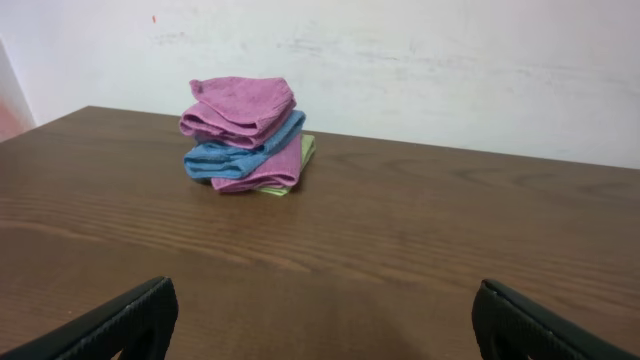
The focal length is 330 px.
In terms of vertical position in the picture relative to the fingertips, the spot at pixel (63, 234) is further up.
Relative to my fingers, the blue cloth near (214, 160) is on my left.
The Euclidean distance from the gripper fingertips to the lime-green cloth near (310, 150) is 44 centimeters.
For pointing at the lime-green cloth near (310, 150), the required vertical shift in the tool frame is down.
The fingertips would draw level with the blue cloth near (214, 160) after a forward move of 30 centimeters.
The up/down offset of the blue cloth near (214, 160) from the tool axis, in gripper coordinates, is 8 centimeters down.
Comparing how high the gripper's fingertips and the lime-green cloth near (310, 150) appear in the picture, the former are lower.
